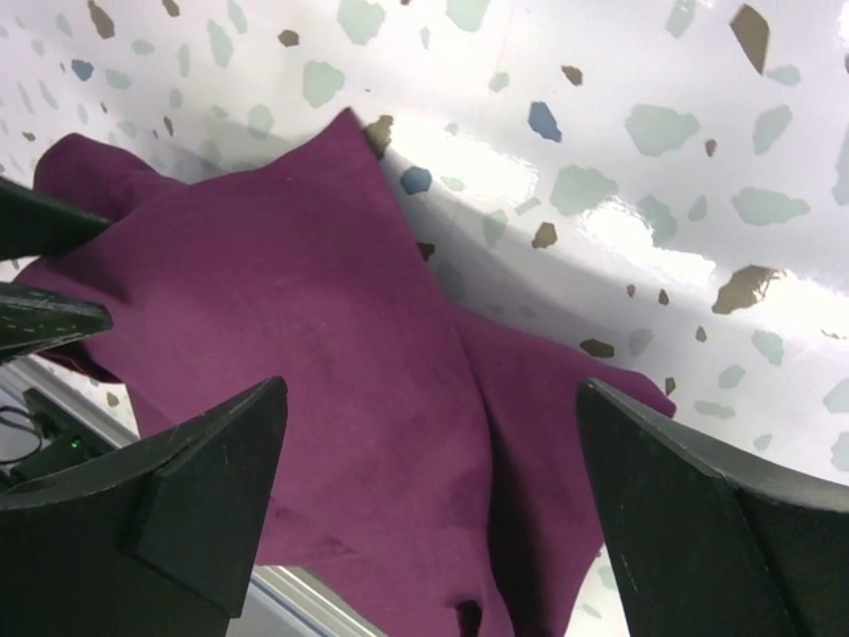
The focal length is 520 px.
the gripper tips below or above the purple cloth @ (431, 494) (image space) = above
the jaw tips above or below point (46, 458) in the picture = above
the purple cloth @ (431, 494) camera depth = 19 cm
